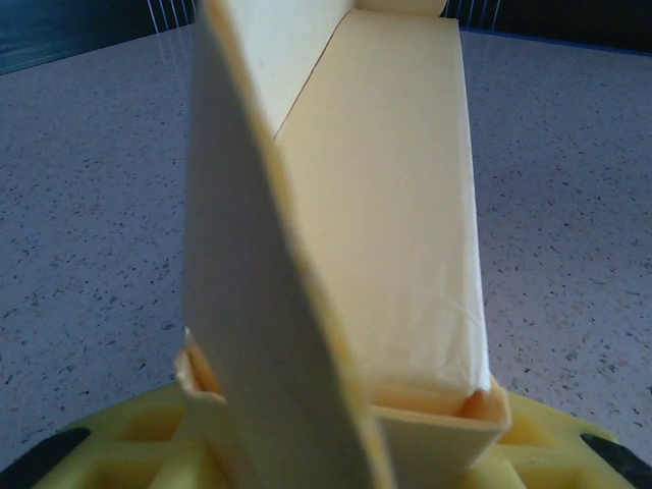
How far does pixel (564, 217) lie from the point of view of this shot? I need it in inches.
9.1 inches.
Figure out whether pixel (466, 233) or pixel (173, 346) is nearer the camera.
Pixel (466, 233) is closer.
Depth to pixel (62, 372), please. I need it in inches.
6.3 inches or so.
Which sits in front relative to the camera, pixel (111, 318) or pixel (364, 262)?
Pixel (364, 262) sits closer.
how far away is pixel (99, 354) from the camera in this shot
I need it in inches.
I'd estimate 6.5 inches.
distance from pixel (111, 318) to pixel (62, 372)? I need it in inches.
Looks like 1.1 inches.
Distance between pixel (173, 346) and pixel (466, 233) please
I need it in inches.
About 5.3 inches, straight-line.
How much distance lies between pixel (364, 262) and pixel (99, 354), point to point? I need it in inches.
5.6 inches or so.
